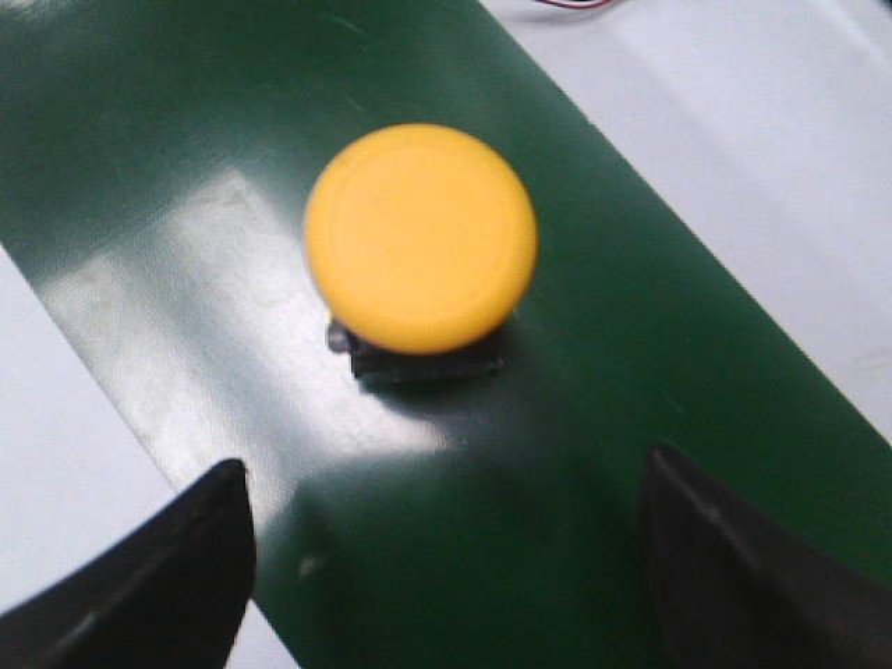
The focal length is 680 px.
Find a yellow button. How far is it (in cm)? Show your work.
Location: (423, 237)
Edges: (381, 128), (460, 346)
Span in the image = √((460 − 381)² + (346 − 128)²) = 232 px
Physical span ≈ 3.8 cm
Distance from the camera = focal length × physical span / span in the image = 680 × 3.8 / 232 = 11.1 cm
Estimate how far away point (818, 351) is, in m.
0.26
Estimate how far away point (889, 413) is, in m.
0.25
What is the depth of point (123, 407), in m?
0.18
